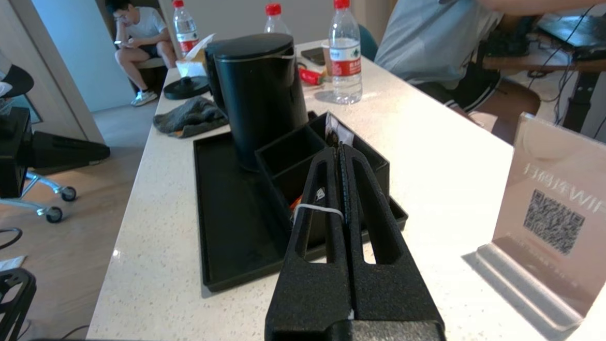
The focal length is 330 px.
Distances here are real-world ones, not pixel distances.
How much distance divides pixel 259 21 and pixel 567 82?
1.55 meters

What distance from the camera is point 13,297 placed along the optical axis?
0.48 m

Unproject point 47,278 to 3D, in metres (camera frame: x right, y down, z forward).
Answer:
(-1.187, 0.501, 1.571)

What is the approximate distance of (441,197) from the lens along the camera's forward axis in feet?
1.42

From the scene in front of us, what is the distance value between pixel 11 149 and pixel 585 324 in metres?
0.58

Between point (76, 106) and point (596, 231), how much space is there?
2.77 metres

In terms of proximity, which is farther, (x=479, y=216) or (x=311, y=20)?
(x=311, y=20)

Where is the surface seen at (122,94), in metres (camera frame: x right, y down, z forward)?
(-1.799, -0.753, 3.361)

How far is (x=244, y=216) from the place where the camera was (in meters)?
0.46

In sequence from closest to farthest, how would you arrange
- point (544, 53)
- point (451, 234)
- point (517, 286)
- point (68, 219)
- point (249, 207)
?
point (517, 286) < point (451, 234) < point (249, 207) < point (544, 53) < point (68, 219)

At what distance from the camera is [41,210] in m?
1.90

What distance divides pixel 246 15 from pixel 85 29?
6.443 ft

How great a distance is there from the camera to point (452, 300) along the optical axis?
1.029 ft

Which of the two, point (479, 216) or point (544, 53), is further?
point (544, 53)

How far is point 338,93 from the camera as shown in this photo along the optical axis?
72.0 centimetres

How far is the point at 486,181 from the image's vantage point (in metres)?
0.45

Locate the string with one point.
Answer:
(317, 208)

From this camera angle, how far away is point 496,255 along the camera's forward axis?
34.4 cm
